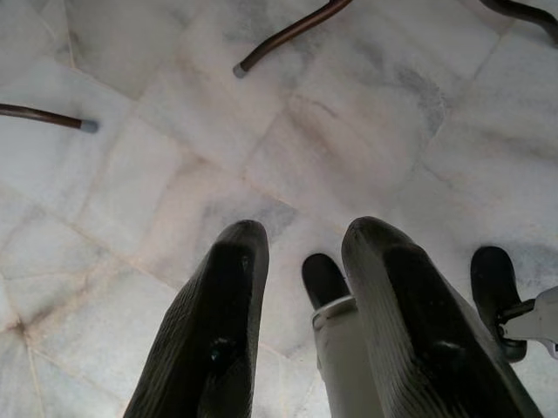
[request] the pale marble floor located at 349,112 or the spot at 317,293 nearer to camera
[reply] The spot at 317,293.
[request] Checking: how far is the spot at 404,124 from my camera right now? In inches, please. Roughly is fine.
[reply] Roughly 27 in.
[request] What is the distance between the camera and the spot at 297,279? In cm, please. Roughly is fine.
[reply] Roughly 67 cm.
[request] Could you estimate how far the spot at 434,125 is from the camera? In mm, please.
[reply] Roughly 689 mm.
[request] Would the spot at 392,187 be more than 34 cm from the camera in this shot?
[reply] Yes.
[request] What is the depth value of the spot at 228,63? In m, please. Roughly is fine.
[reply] Roughly 0.75 m.
